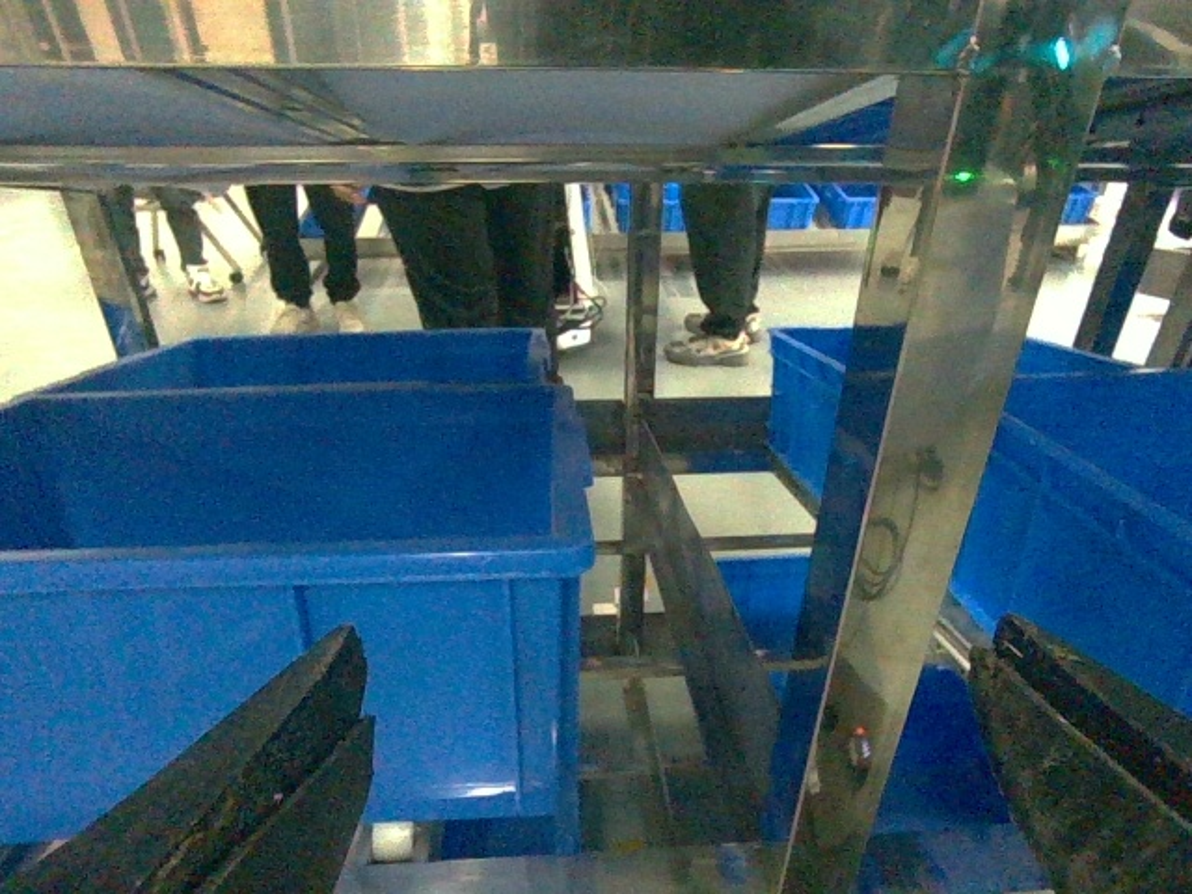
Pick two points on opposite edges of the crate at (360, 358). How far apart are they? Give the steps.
Real size ≈ 48.6 cm
Edge pixels: (113, 364), (547, 355)
Size in pixels = sqrt((547 - 113)^2 + (364 - 355)^2) = 434 px
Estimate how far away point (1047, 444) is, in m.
0.488
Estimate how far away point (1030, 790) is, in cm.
8.9
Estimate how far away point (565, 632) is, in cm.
38.0
